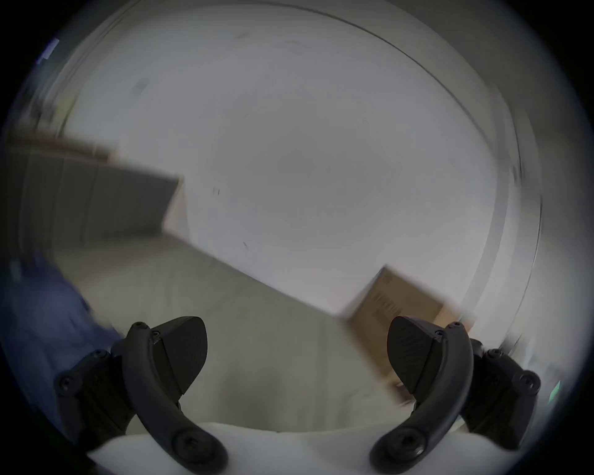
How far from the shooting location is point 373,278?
46.66 inches

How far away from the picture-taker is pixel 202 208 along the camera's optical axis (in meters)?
1.00

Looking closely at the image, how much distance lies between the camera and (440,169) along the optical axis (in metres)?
1.08

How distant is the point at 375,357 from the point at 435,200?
1240mm

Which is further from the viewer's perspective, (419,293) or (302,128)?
(302,128)

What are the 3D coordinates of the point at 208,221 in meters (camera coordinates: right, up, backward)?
(-0.559, 0.104, -1.016)

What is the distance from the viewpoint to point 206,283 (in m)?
0.72

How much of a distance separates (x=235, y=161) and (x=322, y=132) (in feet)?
1.90

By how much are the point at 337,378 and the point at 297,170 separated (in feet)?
3.59

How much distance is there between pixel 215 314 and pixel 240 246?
21.32 inches

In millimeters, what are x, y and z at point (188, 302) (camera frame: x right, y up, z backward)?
(-395, -233, -535)

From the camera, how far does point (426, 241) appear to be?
117.9cm

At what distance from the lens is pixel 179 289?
565mm

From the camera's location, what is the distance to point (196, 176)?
37.99 inches

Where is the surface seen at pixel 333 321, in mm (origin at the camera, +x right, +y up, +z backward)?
(236, -548, -1067)

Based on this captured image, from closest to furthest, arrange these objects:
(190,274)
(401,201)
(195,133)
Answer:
(190,274)
(195,133)
(401,201)

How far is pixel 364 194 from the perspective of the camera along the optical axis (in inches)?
42.65

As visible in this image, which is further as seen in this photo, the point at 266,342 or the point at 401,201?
the point at 401,201

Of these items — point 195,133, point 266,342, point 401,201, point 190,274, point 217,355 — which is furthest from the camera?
point 401,201

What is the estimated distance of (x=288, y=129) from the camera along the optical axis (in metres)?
0.98

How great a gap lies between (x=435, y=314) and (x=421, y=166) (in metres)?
1.08

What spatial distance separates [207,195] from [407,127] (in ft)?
5.03
